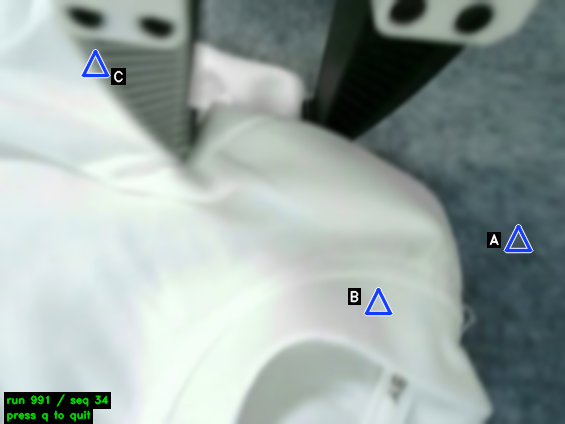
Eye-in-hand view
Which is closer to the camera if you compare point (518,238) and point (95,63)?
point (95,63)
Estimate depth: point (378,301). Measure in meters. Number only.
0.099
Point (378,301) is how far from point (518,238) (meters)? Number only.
0.043
